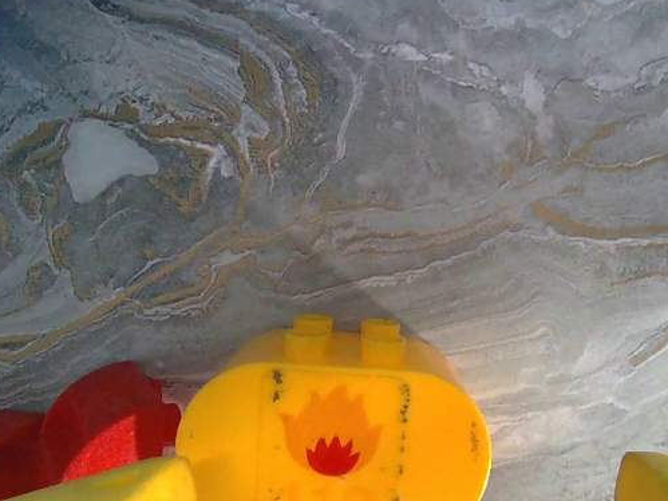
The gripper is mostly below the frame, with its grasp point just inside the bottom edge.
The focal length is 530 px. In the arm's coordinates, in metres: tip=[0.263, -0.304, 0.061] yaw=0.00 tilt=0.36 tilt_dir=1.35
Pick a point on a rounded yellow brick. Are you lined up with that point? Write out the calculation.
Rounded yellow brick: at (334, 448)
Spot straight below the gripper: (398, 456)
Gap right in the image ≈ -0.013 m
Gap up in the image ≈ 0.002 m
Image right, in the arm's axes = (cos(yaw), sin(yaw)) = (cos(0.00), sin(0.00)) = (1.000, 0.000)
Image up, in the arm's axes = (-sin(yaw), cos(yaw)) = (0.000, 1.000)
Move = gap right × image right + gap up × image up = -0.013 × (1.000, 0.000) + 0.002 × (0.000, 1.000) = (-0.013, 0.002) m
New position = tip + move = (0.263, -0.304) + (-0.013, 0.002) = (0.250, -0.302) m
Length of the move = √((-0.013)² + 0.002²) = 0.013 m
Lined up (within 0.02 m)? 0.013 < 0.02, so yes
